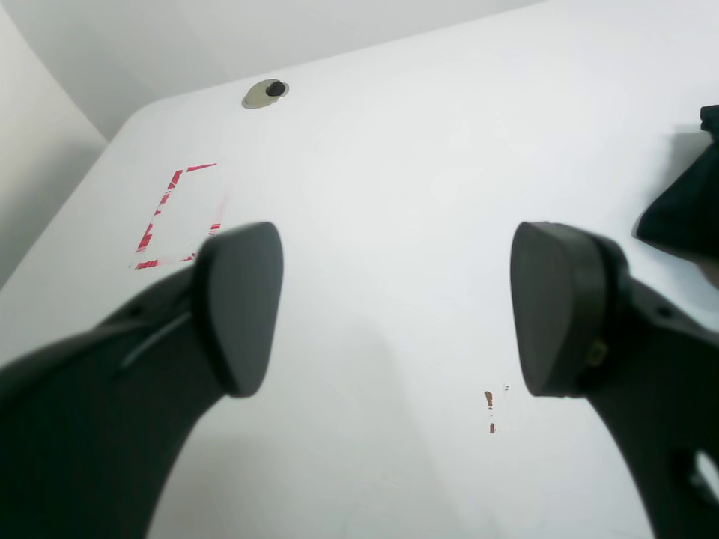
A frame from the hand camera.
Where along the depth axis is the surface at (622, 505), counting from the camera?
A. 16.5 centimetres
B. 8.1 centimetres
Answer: A.
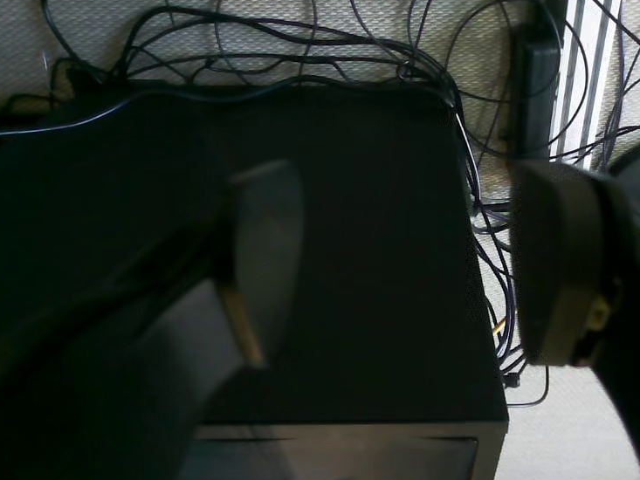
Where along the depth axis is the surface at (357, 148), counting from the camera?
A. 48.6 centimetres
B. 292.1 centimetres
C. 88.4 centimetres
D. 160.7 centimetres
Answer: A.
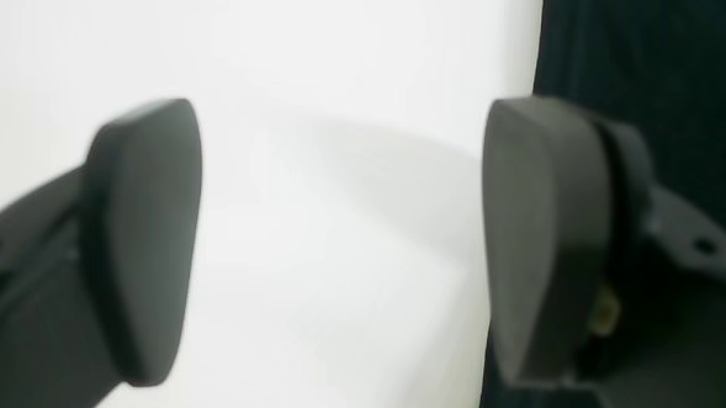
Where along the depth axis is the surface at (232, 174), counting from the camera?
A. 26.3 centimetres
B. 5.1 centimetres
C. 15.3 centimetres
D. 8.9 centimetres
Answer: A.
